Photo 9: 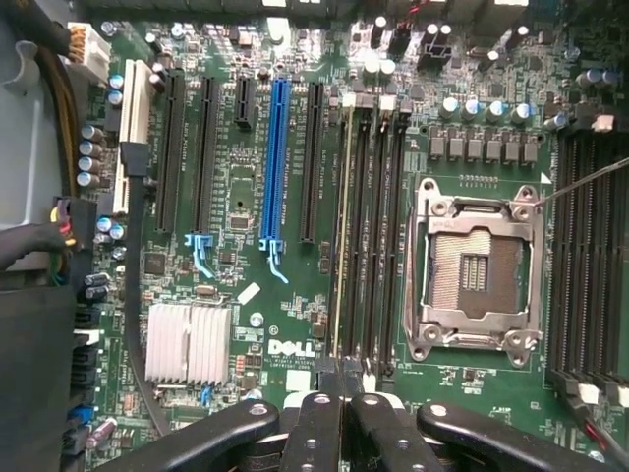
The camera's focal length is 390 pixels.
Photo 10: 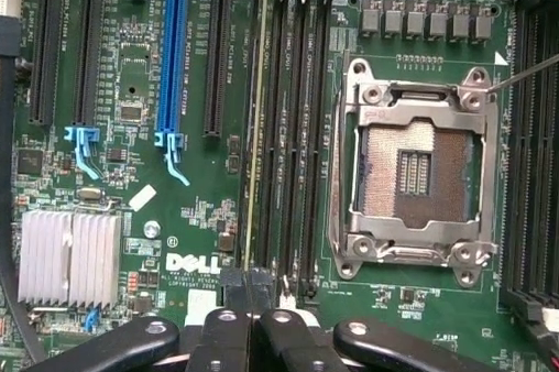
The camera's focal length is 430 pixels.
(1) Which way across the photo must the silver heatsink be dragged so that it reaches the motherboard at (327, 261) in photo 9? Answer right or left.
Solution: right
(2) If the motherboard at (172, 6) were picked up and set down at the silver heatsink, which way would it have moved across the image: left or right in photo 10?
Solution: left
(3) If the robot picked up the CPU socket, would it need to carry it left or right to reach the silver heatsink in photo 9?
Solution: left
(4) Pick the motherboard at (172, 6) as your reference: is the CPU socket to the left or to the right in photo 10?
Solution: right
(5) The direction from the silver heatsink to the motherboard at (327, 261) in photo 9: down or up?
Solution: up
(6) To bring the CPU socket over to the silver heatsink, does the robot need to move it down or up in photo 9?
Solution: down
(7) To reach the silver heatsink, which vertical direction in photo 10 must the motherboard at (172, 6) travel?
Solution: down
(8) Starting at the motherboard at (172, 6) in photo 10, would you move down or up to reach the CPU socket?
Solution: down
